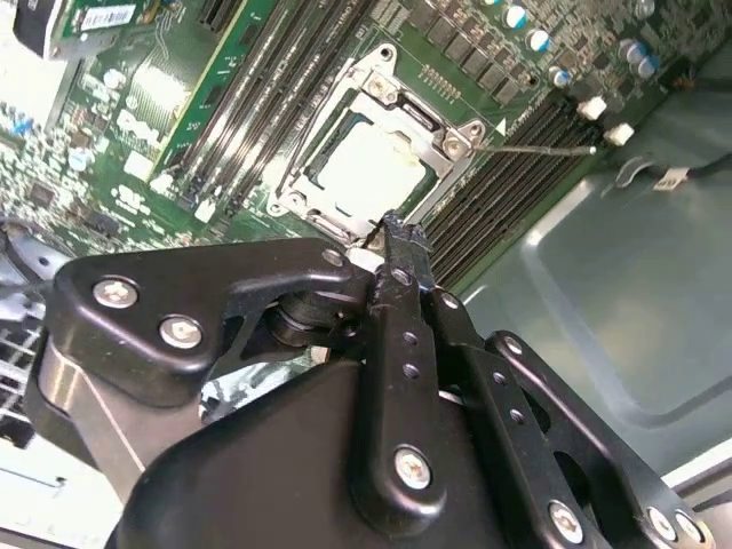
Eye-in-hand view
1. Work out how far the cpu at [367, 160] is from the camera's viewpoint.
roughly 220 millimetres
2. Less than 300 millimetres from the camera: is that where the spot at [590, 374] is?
yes
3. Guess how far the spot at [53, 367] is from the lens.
roughly 69 millimetres
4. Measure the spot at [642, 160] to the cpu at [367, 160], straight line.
roughly 128 millimetres
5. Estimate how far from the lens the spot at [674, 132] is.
roughly 202 millimetres
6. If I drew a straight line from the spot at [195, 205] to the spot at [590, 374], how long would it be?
roughly 196 millimetres
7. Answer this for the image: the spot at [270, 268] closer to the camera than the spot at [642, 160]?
yes
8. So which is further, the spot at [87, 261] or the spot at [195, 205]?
the spot at [195, 205]
